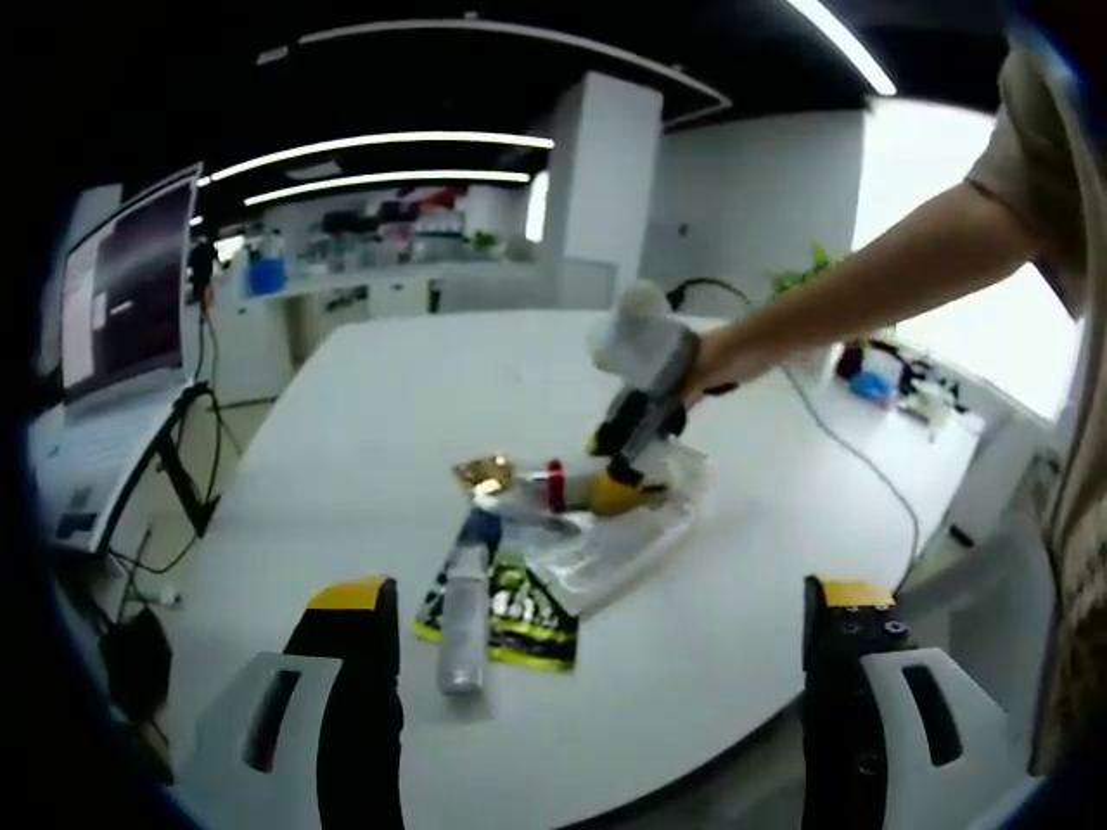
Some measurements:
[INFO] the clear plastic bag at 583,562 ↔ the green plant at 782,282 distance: 1.068 m
